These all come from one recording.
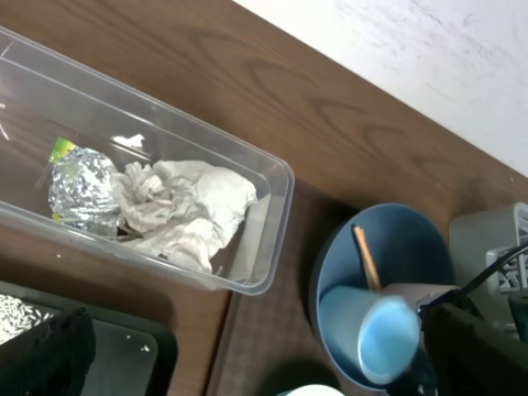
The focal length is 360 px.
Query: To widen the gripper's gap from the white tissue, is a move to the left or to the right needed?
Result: right
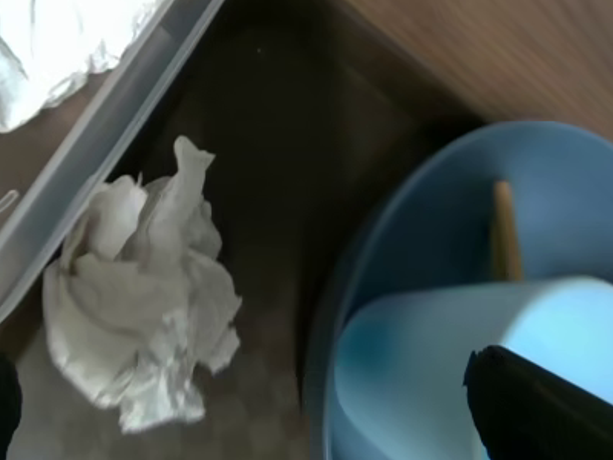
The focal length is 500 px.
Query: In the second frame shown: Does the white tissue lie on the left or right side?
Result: left
